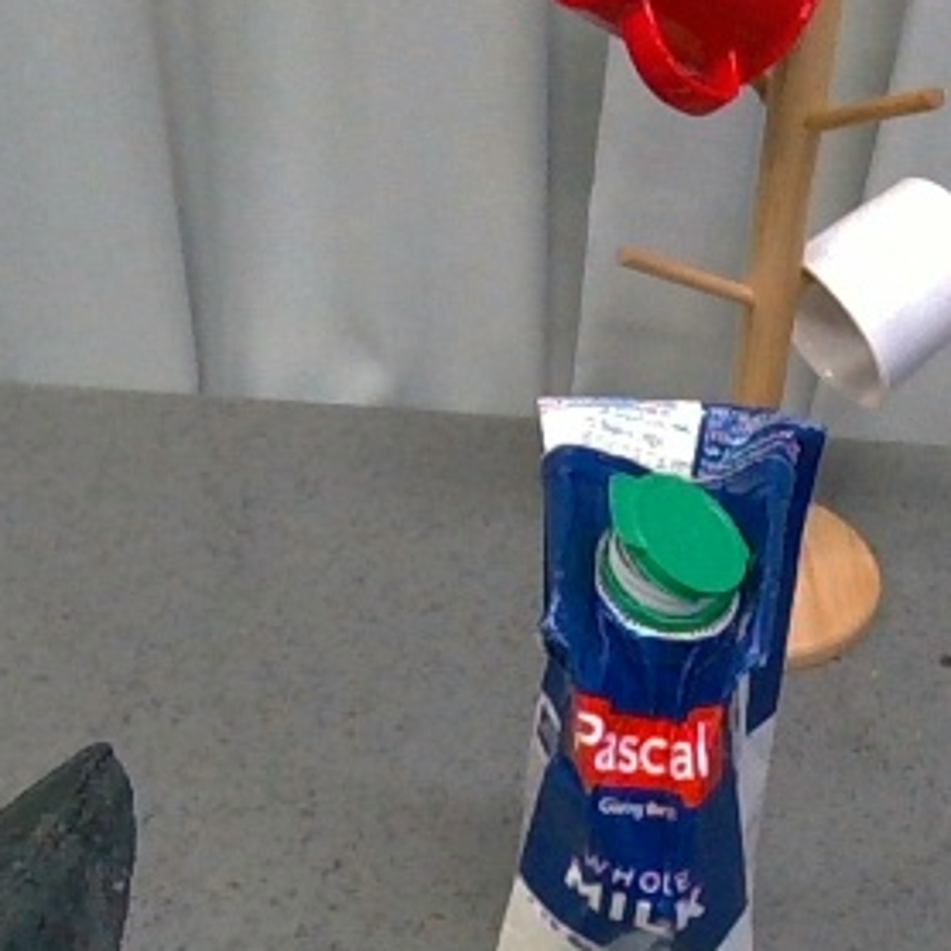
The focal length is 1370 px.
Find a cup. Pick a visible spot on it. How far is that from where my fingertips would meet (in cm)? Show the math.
Where the fingertips would meet: at (706, 797), depth ≈ 10.2 cm
Cup: at (904, 271), depth ≈ 51.3 cm
Forward = object depth − fingertip depth = 51.3 − 10.2 = 41.1 cm
Right of the fingertips ≈ 11.6 cm
Down from the fingertips ≈ -12.2 cm
Total distance = √(forward² + right² + down²) = √(41.1² + 11.6² + (-12.2)²) = 44.4 cm
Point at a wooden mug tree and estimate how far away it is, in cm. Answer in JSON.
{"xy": [836, 576], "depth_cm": 59.1}
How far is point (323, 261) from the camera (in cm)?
68.3
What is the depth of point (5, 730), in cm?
49.7
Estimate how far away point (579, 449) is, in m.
0.30
